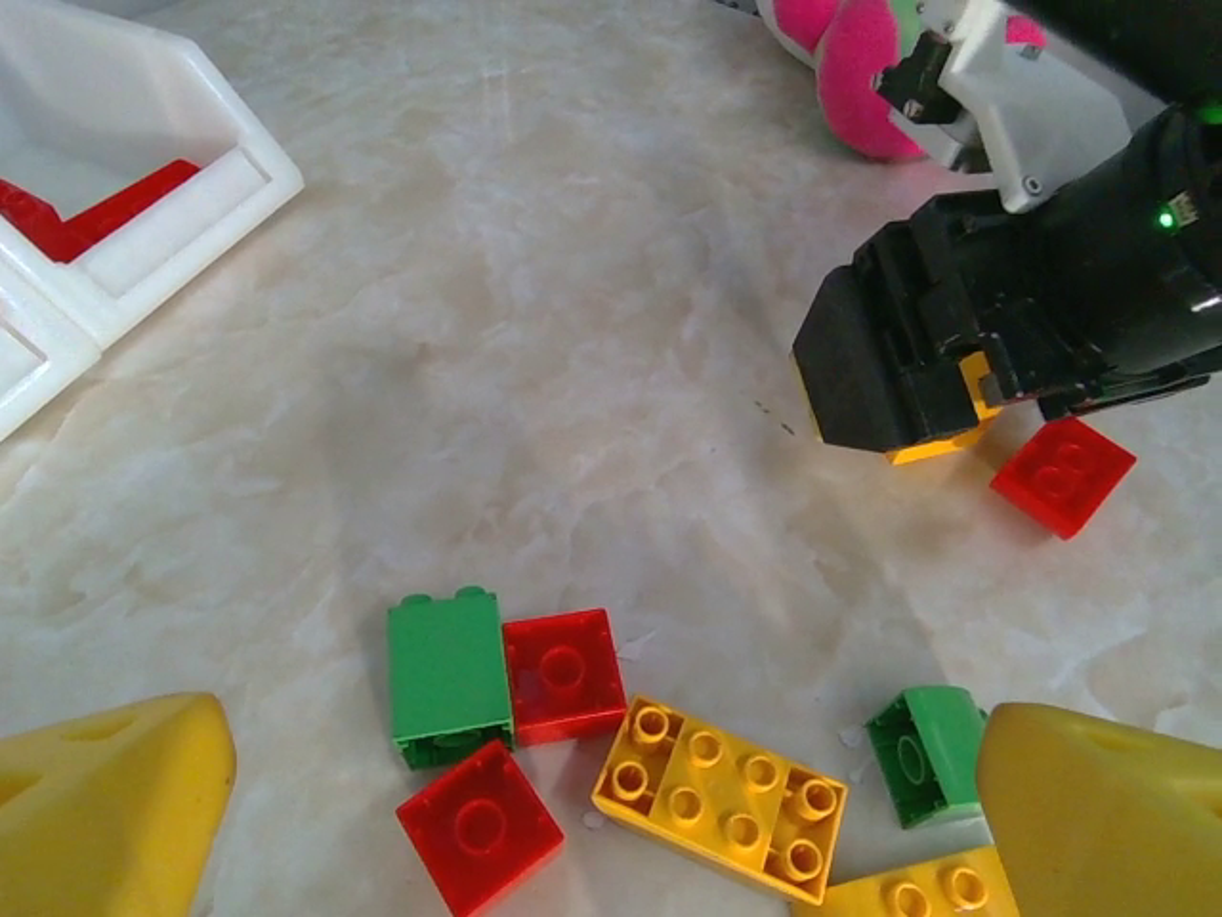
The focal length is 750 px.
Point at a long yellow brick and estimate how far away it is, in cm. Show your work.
Position in the image: (722, 795)
Opposite edges: (609, 750), (833, 848)
Apparent size = √((833 − 609)² + (848 − 750)²) = 244 px
Actual size ≈ 6.3 cm
Distance from the camera = focal length × actual size / apparent size = 750 × 6.3 / 244 = 19.4 cm
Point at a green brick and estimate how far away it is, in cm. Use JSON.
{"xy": [447, 675], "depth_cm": 20.4}
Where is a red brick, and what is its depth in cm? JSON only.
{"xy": [1062, 474], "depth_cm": 26.8}
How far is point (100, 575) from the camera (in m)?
0.25
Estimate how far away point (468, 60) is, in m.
0.46
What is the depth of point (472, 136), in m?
0.41
